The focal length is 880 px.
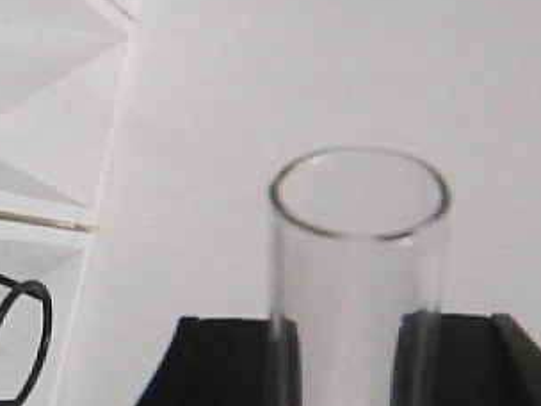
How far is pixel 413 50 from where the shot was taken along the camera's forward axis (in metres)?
0.64

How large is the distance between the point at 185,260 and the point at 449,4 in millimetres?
272

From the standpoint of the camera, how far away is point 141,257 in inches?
26.25

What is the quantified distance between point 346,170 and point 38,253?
54.6 cm

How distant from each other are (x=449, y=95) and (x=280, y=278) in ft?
1.80

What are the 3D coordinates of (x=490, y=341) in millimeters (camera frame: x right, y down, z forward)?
(27, 17, 107)

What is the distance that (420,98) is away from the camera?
25.13 inches

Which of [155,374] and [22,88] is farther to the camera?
[22,88]

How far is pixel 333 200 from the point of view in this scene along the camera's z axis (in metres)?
0.11

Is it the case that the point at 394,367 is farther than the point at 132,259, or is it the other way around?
the point at 132,259

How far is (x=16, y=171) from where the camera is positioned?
0.67 m

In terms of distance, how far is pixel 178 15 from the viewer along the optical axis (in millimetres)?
678

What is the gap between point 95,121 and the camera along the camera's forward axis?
67.3cm

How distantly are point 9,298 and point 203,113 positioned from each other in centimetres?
21.2

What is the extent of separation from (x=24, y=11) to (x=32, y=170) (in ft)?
0.39

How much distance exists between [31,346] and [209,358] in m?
0.50

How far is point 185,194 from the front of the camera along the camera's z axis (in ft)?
2.18

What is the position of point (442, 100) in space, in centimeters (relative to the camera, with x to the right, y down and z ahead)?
(12.6, -7.5, 63.6)

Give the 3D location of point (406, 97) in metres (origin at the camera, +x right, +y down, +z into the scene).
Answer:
(0.100, -0.078, 0.640)

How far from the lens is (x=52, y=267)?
0.65 metres

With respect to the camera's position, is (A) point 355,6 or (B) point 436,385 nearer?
(B) point 436,385
